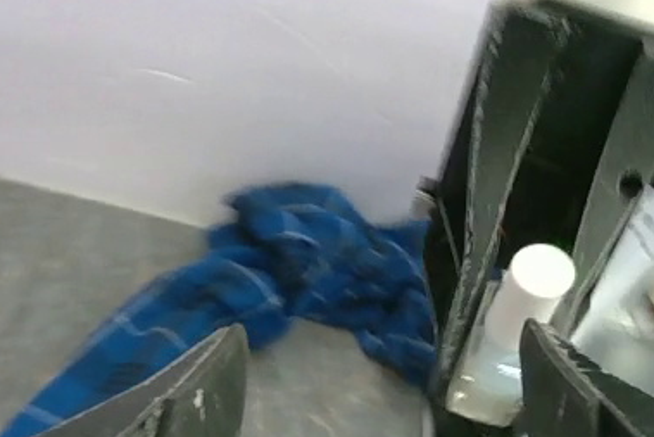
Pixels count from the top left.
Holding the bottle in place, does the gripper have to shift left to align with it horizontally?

No.

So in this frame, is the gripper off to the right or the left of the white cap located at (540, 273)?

Left.

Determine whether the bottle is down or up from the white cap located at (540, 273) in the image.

Down.

